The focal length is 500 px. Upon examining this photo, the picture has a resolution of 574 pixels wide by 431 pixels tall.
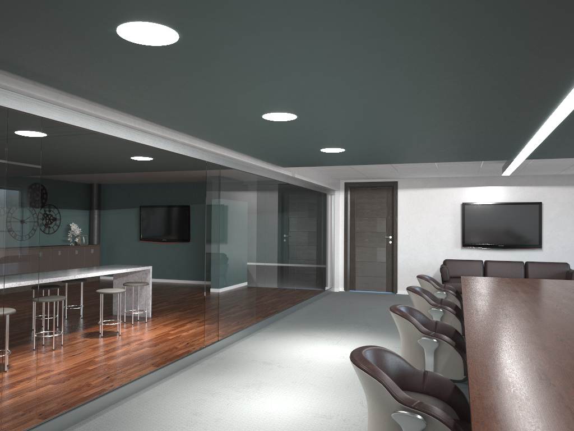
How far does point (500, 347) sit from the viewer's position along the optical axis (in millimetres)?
2290

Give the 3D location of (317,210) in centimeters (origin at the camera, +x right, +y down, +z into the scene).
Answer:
(53, -8, 862)

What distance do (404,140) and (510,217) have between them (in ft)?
17.2

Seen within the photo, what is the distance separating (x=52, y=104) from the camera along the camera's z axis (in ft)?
9.70

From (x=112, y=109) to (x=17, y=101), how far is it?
0.71 m

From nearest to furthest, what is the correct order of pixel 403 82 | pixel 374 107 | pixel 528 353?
pixel 528 353 < pixel 403 82 < pixel 374 107

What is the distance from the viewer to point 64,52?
7.39ft

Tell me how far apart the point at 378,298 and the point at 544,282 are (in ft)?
13.1

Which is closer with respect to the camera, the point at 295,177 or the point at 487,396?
the point at 487,396

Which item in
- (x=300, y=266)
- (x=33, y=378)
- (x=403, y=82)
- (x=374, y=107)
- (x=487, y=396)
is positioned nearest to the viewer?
(x=487, y=396)

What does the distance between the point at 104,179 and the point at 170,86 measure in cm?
844

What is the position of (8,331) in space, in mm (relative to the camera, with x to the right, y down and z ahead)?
(-1511, 627, 2694)

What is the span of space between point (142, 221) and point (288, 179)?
534cm

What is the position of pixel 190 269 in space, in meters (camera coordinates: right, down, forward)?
(-2.11, 1.19, 10.91)

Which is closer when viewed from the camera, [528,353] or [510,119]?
[528,353]

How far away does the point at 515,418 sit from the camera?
1.42 m

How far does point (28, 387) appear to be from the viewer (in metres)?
2.82

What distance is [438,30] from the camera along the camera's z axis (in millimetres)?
1968

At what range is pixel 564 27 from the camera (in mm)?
1926

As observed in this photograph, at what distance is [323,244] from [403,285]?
1798 millimetres

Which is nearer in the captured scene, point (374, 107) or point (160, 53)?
point (160, 53)

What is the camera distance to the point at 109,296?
885 centimetres

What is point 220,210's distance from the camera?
507cm
